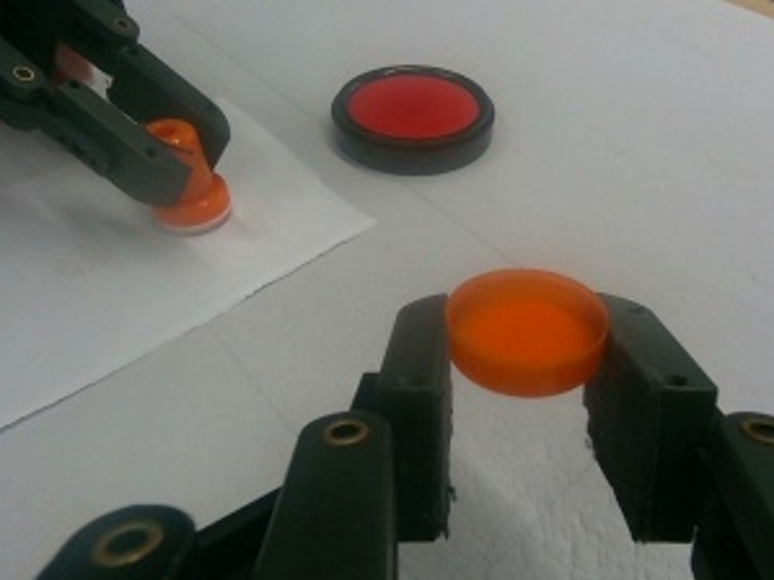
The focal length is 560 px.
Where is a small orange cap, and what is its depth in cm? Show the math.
Position in the image: (198, 213)
Opposite edges: (186, 123), (193, 232)
Size in pixels = √((193 - 186)² + (232 - 123)²) = 109 px
Physical size ≈ 3.5 cm
Depth = focal length · physical size / size in pixels = 560 · 3.5 / 109 = 18.0 cm
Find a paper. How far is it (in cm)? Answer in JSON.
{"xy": [66, 286], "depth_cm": 17.6}
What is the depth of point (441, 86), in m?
0.250
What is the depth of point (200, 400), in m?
0.152
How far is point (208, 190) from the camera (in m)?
0.187
